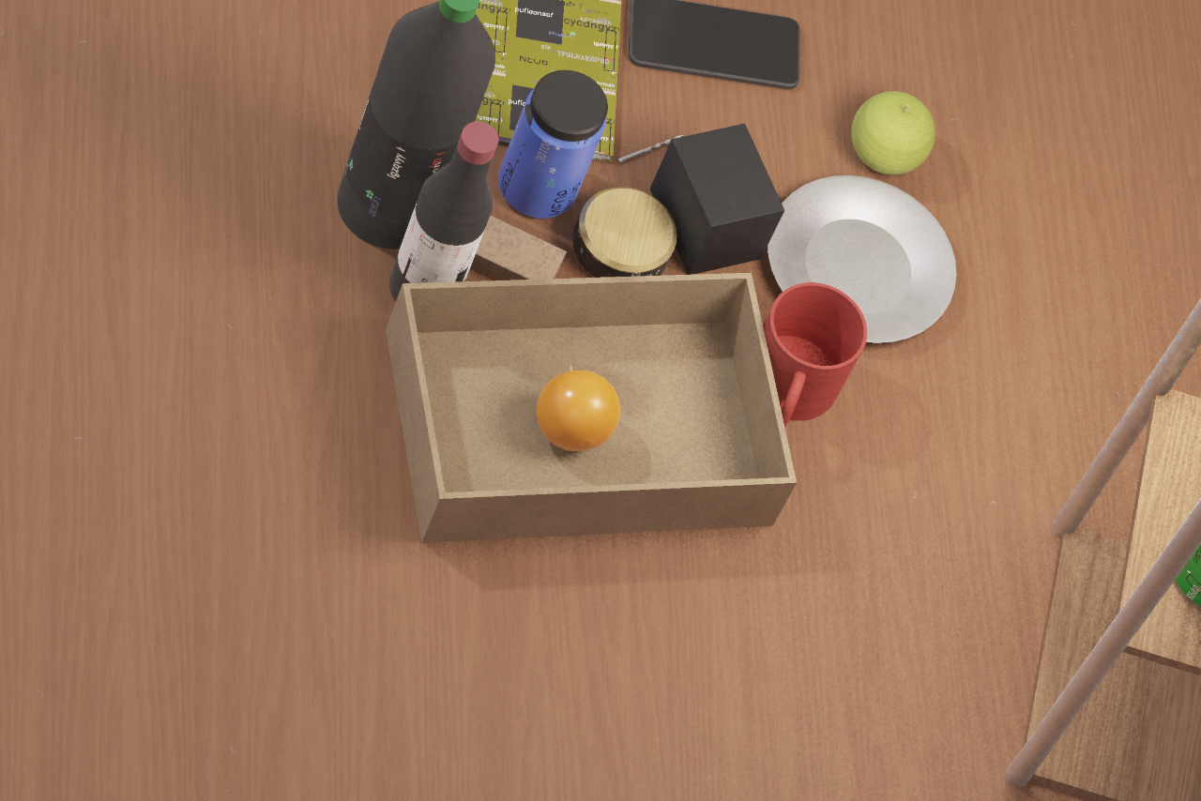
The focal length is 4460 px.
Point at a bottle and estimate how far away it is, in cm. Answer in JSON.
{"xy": [448, 215], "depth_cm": 360.0}
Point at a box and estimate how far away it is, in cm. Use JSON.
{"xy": [515, 254], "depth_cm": 374.6}
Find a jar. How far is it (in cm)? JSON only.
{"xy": [553, 143], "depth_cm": 370.0}
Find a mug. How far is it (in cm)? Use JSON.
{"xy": [813, 347], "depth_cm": 379.4}
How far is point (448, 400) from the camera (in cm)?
368.7
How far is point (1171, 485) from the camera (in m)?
3.514
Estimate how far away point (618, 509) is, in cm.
362.6
